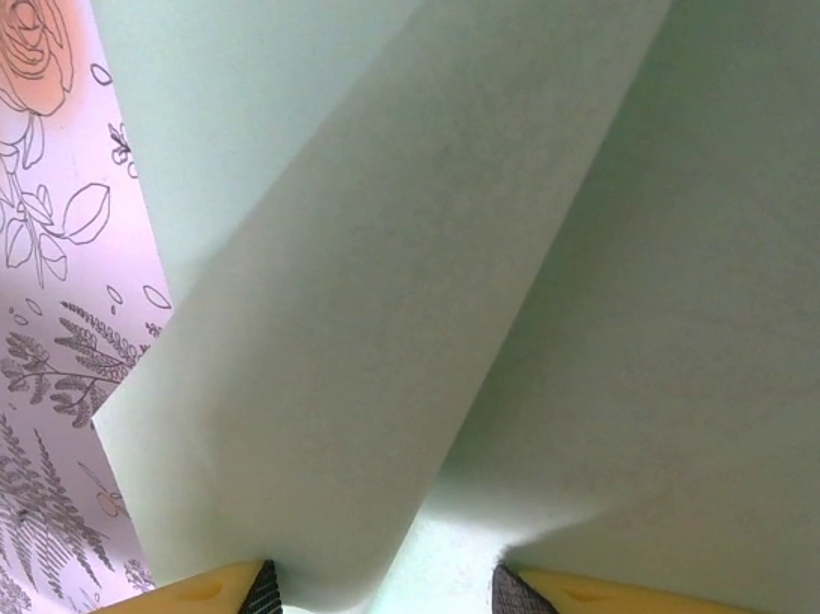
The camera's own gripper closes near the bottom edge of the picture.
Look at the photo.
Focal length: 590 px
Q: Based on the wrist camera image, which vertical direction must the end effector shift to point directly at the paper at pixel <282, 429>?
up
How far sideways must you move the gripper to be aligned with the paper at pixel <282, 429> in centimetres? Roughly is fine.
2 left
